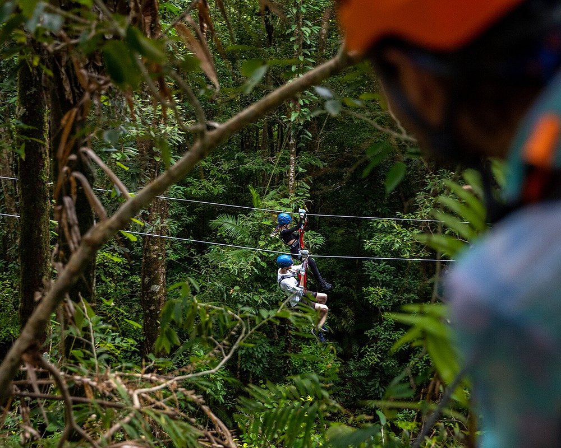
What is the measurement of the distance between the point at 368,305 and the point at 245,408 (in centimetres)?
892

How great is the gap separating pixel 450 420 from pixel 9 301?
22.0ft

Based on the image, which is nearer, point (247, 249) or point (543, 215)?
point (543, 215)

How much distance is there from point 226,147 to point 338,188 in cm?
245

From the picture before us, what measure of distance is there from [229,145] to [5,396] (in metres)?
9.97

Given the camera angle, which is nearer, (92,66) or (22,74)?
(92,66)

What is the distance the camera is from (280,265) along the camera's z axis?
6977mm

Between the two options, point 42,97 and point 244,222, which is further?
point 244,222

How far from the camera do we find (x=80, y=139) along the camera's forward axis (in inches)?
46.1

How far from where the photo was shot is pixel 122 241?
830cm

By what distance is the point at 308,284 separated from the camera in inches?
397

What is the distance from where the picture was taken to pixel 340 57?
0.82m

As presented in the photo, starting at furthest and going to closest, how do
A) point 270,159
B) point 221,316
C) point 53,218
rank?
1. point 270,159
2. point 53,218
3. point 221,316

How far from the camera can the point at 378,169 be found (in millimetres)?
9852

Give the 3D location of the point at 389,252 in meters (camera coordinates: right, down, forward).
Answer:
(1.79, 0.48, 8.38)

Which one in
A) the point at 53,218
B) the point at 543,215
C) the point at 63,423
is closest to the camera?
the point at 543,215

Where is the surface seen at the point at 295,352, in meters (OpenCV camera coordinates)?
(0.25, 2.11, 8.34)

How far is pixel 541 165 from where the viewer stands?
30 cm

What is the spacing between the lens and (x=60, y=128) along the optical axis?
49.7 inches

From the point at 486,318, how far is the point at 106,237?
24.2 inches

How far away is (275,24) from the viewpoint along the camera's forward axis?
350 inches

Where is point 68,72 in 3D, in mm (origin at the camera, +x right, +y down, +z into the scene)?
(-663, -475, 1591)

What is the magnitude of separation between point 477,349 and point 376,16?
240 mm
